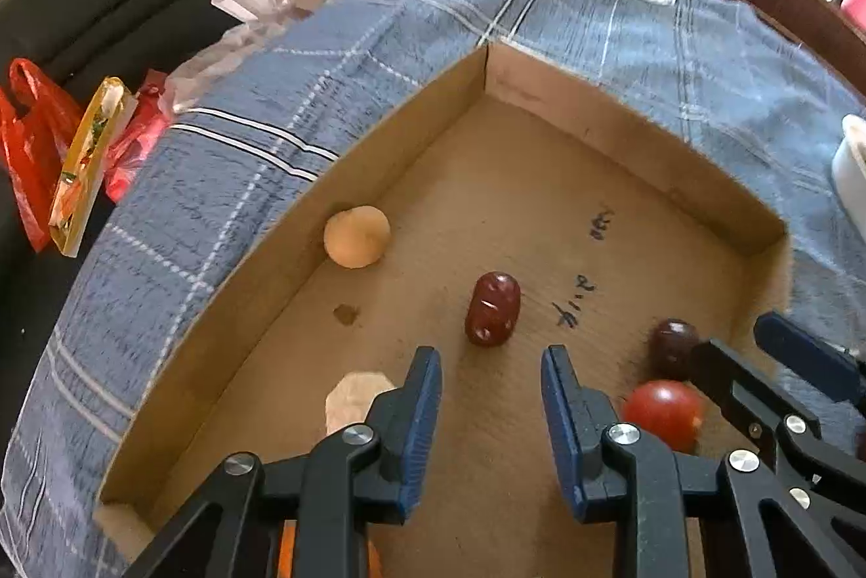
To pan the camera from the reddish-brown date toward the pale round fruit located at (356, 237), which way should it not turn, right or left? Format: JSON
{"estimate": "right"}
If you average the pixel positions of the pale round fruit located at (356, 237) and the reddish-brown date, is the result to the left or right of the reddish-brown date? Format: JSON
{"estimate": "left"}
